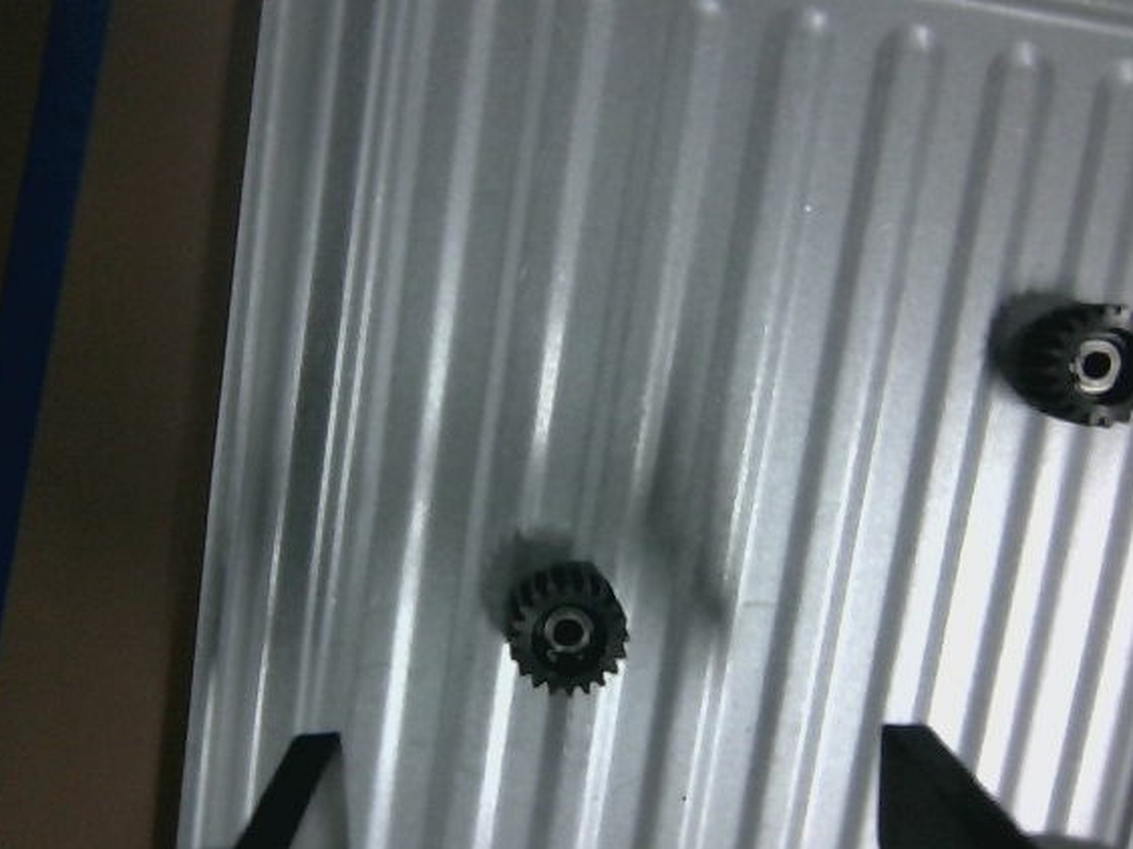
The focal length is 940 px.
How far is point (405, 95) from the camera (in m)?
0.166
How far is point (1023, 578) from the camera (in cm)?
17.9
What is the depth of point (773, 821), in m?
0.182
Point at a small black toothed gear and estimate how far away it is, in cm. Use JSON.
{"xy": [566, 620], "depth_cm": 16.8}
